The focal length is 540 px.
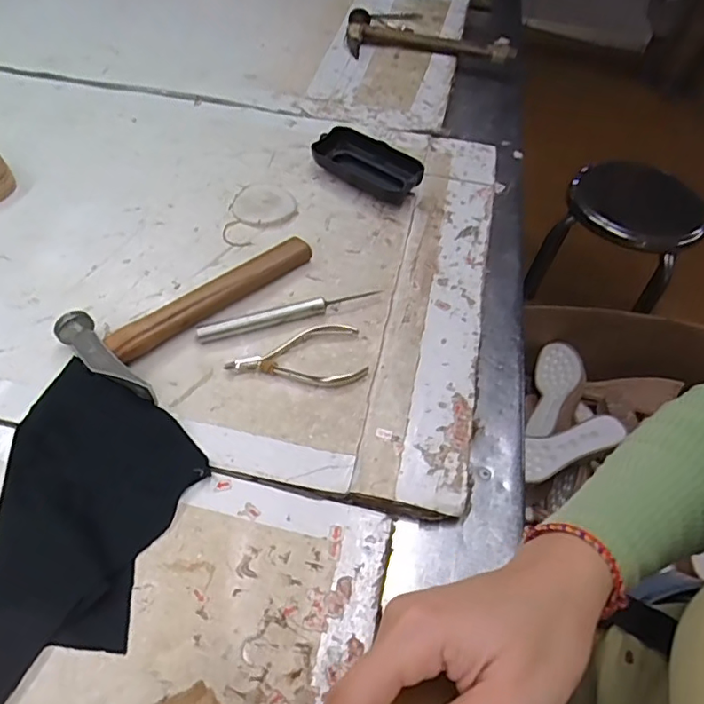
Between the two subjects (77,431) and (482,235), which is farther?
(482,235)

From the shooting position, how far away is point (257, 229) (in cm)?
49.5

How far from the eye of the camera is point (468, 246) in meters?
0.50

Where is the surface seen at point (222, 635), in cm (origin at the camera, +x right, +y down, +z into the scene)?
(-6.9, 15.2, 28.7)

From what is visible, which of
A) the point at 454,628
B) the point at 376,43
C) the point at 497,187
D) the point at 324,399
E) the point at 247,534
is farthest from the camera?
the point at 376,43

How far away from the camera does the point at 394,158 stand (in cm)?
54.2

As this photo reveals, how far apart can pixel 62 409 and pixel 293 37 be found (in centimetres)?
60.4

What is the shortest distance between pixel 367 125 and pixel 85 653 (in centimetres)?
55.8

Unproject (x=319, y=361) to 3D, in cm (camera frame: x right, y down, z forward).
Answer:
(-2.5, 0.8, 40.8)

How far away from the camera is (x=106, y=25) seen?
71.6 cm

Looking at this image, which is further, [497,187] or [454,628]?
[497,187]

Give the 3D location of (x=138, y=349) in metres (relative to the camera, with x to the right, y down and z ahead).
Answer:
(-0.153, -0.002, 0.387)

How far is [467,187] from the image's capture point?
1.815 ft

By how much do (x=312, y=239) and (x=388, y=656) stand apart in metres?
0.36

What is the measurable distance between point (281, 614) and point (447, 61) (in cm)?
69.7

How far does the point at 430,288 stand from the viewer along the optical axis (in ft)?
1.52

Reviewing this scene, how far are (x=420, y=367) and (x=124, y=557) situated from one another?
0.23m

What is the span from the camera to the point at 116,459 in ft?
1.11

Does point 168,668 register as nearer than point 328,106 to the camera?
Yes

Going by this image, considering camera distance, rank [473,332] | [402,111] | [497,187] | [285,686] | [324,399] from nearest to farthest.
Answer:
[285,686] < [324,399] < [473,332] < [497,187] < [402,111]

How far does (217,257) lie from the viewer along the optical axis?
475mm

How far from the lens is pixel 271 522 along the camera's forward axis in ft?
1.09

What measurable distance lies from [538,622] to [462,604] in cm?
3.0
